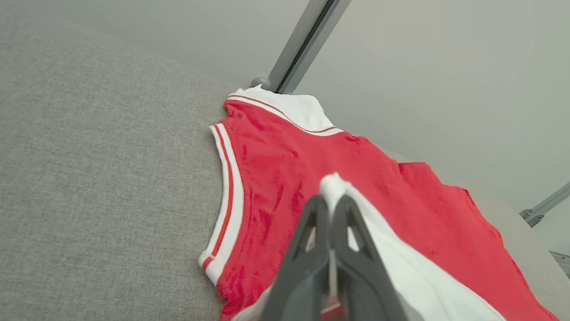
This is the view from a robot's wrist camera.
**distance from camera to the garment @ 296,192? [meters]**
around 0.30 meters

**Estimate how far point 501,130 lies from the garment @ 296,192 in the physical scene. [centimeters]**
around 81 centimeters

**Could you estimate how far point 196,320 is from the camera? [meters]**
around 0.20 meters

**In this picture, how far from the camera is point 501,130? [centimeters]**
around 87 centimeters

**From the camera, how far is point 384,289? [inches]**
around 3 inches

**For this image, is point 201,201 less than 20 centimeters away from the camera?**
no

